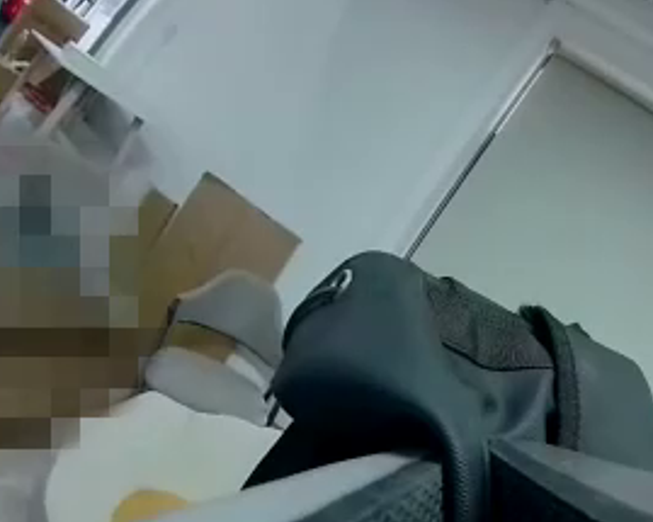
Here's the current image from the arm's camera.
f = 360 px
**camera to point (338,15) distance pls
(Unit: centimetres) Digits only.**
177.3

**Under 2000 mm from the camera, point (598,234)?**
Yes

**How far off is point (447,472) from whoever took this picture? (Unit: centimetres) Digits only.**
8.5

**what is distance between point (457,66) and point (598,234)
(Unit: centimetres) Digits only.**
101.4

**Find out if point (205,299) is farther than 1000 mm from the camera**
Yes

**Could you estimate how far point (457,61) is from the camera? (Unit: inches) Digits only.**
58.3

